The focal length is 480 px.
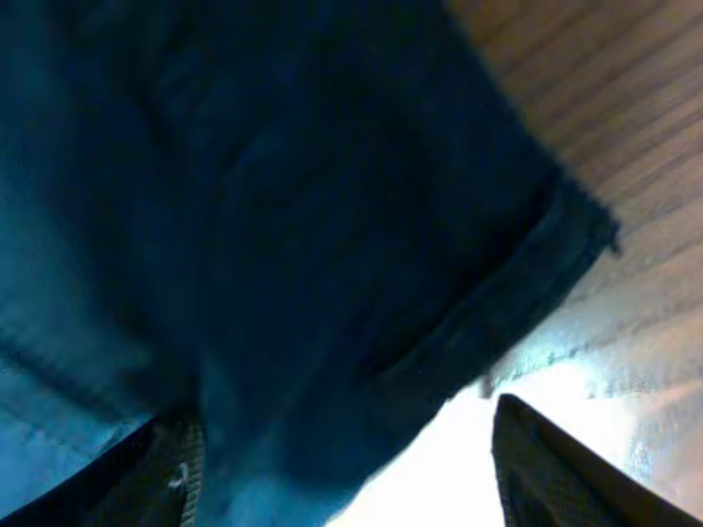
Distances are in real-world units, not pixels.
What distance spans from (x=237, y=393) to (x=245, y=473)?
0.02 metres

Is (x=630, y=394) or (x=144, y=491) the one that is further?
(x=630, y=394)

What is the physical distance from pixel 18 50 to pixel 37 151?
1.8 centimetres

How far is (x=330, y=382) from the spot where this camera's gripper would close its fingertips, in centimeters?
1.1

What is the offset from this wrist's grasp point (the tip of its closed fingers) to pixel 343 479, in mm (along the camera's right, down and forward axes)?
(0, 16, 16)

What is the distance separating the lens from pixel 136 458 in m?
0.07

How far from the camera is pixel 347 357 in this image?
97mm

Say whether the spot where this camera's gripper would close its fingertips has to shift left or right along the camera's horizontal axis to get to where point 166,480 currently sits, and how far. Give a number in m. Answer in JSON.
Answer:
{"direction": "left", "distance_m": 0.029}

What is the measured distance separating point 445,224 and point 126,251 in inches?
2.48

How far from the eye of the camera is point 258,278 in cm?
9.4

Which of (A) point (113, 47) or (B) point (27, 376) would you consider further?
(B) point (27, 376)

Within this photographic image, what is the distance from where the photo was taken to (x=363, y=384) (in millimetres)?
100

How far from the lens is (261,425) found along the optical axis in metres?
0.10

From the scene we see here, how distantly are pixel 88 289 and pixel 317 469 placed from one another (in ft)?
0.21

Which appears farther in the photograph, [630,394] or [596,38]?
[630,394]

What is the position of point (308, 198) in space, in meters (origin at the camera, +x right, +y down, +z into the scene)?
(-0.008, -0.012, 0.087)

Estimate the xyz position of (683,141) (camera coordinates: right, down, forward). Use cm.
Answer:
(5.6, -2.1, 8.1)

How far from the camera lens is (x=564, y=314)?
0.09 meters

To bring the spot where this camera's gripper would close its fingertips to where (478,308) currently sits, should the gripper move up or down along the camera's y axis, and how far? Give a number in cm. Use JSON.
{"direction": "up", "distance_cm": 2.6}

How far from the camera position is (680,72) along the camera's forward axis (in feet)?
0.25

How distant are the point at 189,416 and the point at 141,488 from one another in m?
0.02

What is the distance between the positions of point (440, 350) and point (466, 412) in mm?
18

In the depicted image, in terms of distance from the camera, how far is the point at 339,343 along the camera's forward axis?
0.315 ft

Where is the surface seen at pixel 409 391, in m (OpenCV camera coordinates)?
(0.012, 0.027, 0.100)

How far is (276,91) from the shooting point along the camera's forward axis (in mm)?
81
